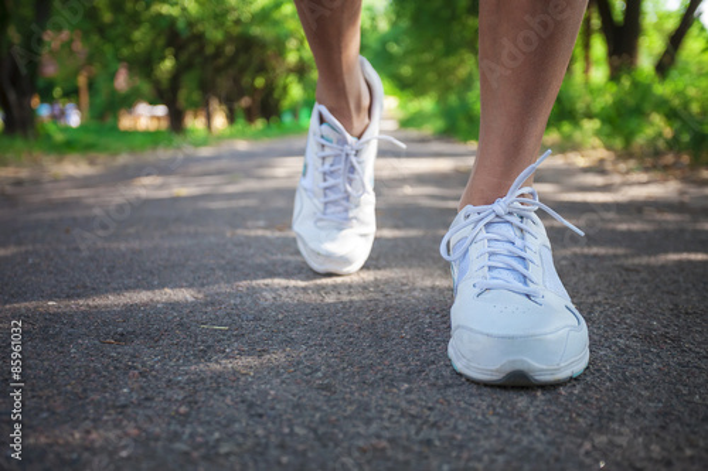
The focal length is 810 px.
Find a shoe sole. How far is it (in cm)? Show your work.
Position in the image: (518, 371)
Edges: (452, 367), (582, 371)
Span in pixels = √((582 - 452)² + (371 - 367)²) = 130 px
True span ≈ 9.3 cm
Distance = focal length · true span / span in pixels = 810 · 9.3 / 130 = 57.9 cm
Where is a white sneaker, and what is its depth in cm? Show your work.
Position in the image: (511, 296)
Edges: (494, 202), (528, 384)
Span in pixels = √((528 - 494)² + (384 - 202)²) = 185 px
True span ≈ 13.9 cm
Distance = focal length · true span / span in pixels = 810 · 13.9 / 185 = 60.9 cm
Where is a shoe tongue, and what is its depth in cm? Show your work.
Position in the image: (336, 171)
Edges: (332, 125), (337, 217)
Span in pixels = √((337 - 332)² + (217 - 125)²) = 92 px
True span ≈ 9.3 cm
Distance = focal length · true span / span in pixels = 810 · 9.3 / 92 = 81.9 cm
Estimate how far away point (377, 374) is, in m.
0.60
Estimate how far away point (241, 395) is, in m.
0.56
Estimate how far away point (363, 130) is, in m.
0.84
